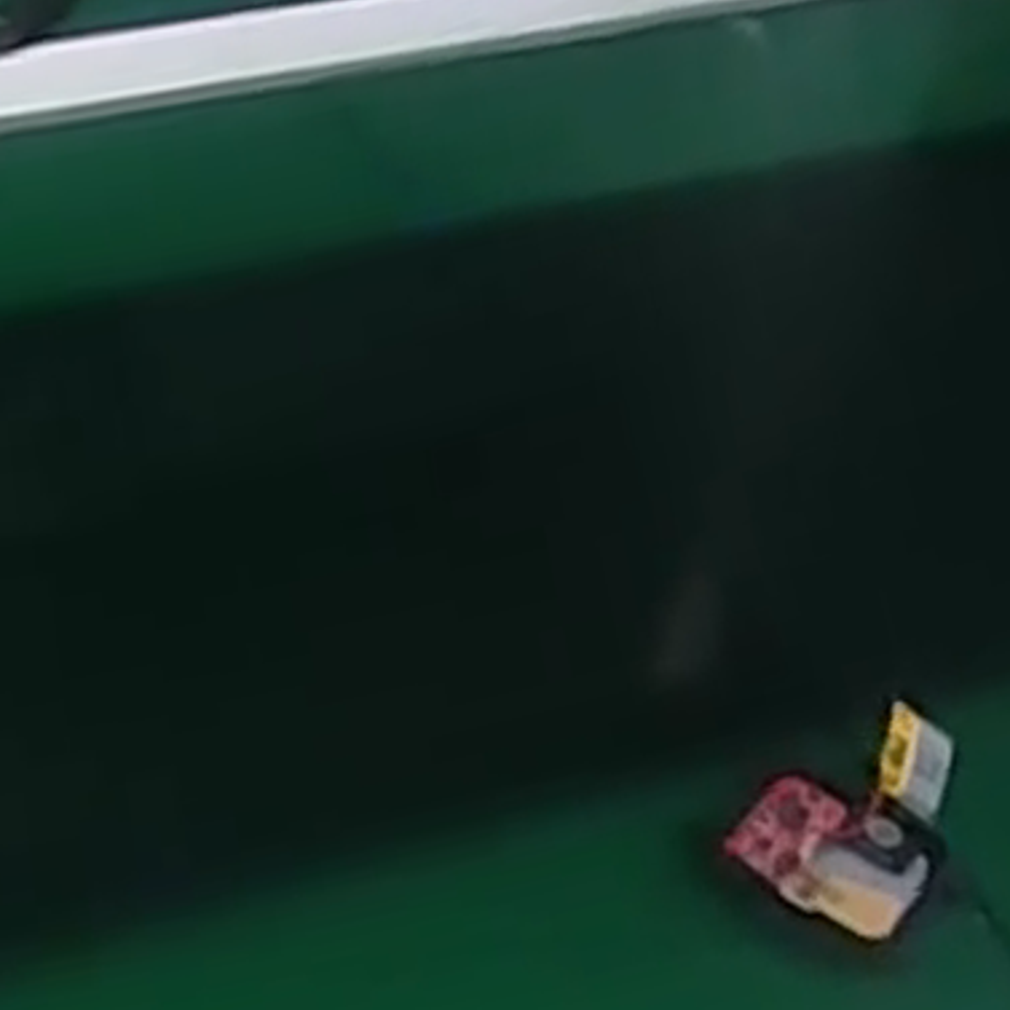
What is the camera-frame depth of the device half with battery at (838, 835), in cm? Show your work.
Edge pixels: (936, 724), (791, 908)
Actual size across the line of sight ~ 4.9 cm
Apparent size = sqrt((936 - 791)**2 + (908 - 724)**2) = 234 px
Focal length ~ 1950 px
Distance = focal length * actual size / apparent size = 1950 * 4.9 / 234 = 40.8 cm
